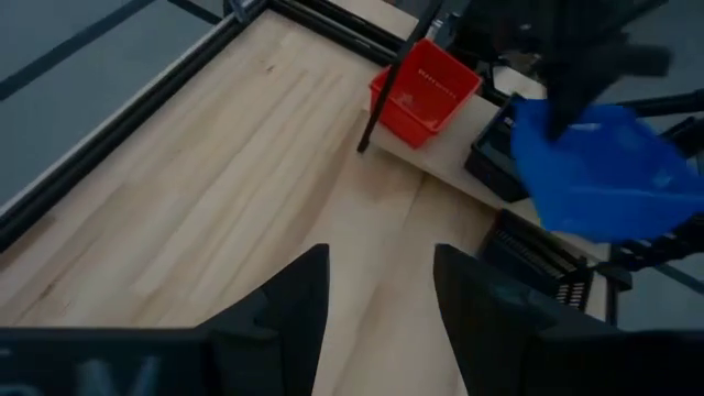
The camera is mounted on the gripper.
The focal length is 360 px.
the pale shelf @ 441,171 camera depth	53 cm
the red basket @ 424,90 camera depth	59 cm
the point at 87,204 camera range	42 cm
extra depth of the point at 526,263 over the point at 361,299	8 cm
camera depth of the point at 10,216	38 cm
